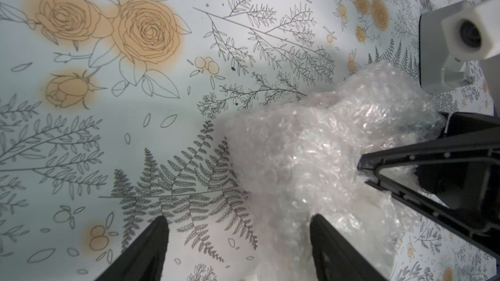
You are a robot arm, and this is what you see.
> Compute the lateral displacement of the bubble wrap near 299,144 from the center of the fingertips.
right: 3 centimeters
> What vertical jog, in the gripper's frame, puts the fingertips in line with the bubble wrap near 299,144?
up: 3 centimeters
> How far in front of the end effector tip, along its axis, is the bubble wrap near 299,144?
2 centimeters
